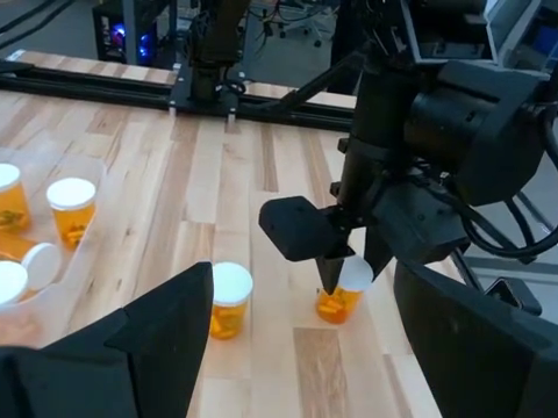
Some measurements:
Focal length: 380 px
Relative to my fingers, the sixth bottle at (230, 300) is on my left.
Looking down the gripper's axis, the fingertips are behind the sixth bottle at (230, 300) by 7 inches.
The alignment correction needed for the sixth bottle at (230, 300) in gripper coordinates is 2 inches to the left and 5 inches down.
